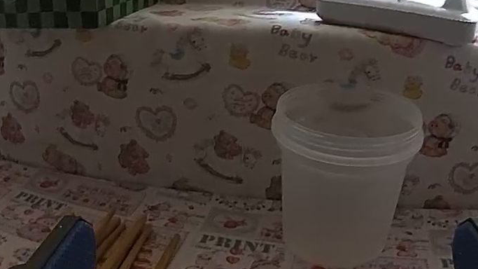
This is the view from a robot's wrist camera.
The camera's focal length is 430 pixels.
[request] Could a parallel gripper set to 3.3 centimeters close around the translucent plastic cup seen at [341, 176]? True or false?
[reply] false
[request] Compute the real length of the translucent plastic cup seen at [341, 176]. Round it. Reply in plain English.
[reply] Roughly 13 centimeters.
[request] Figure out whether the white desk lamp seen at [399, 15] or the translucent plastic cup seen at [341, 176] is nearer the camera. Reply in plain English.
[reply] The nearer one is the translucent plastic cup.
